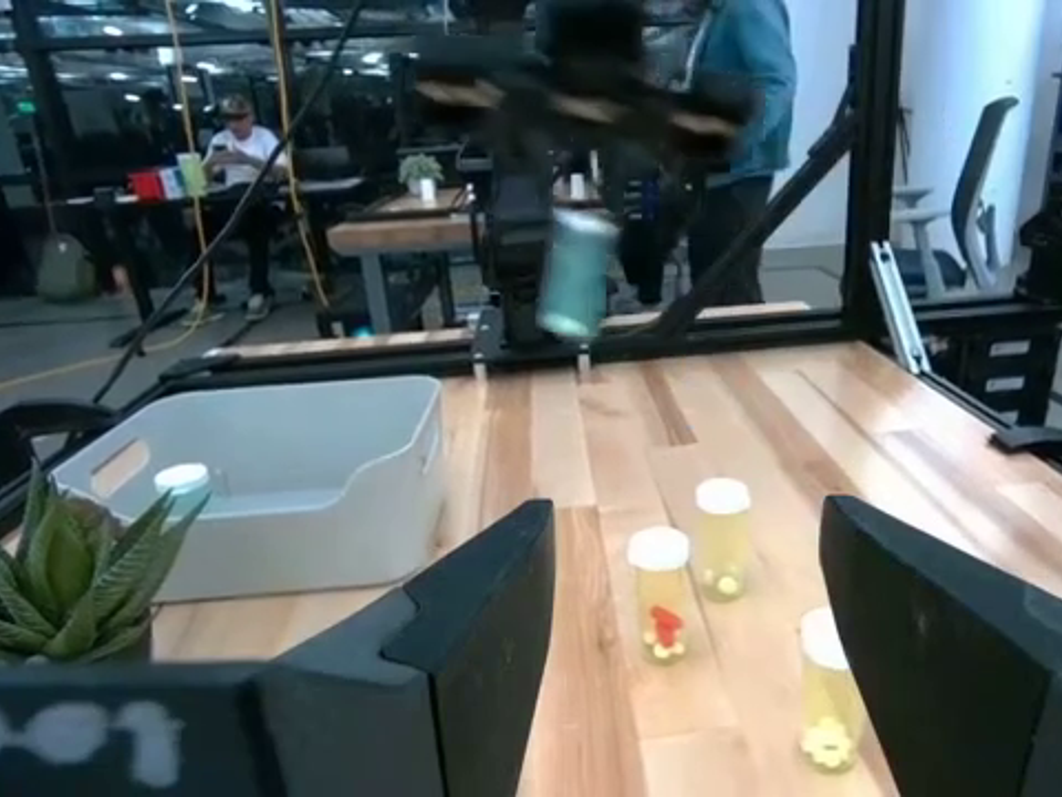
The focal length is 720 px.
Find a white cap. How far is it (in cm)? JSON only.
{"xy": [660, 543], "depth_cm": 33.7}
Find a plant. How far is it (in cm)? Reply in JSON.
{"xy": [51, 601], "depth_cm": 27.7}
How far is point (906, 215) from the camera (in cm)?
303.3
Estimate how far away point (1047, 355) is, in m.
0.81
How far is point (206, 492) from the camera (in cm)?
41.3
